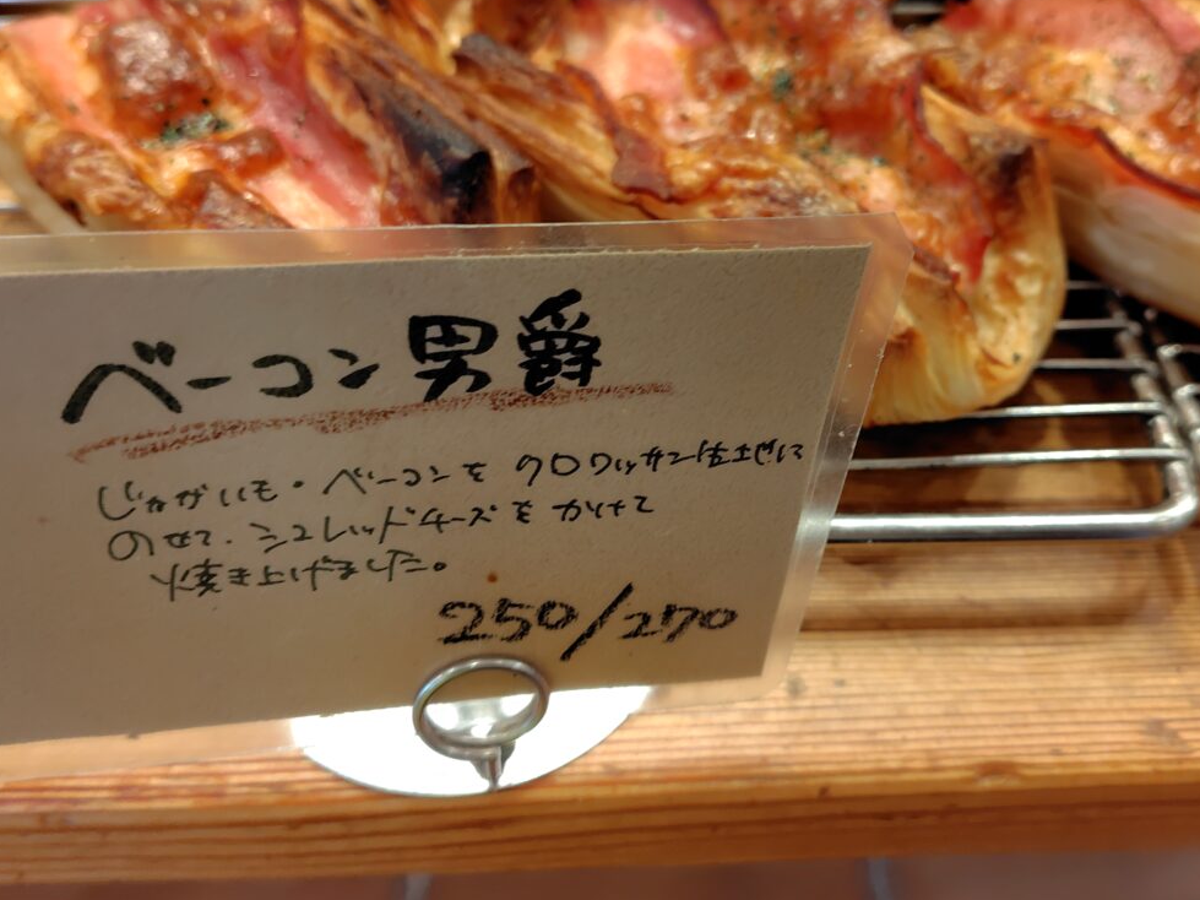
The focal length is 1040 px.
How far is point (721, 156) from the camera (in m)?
0.212
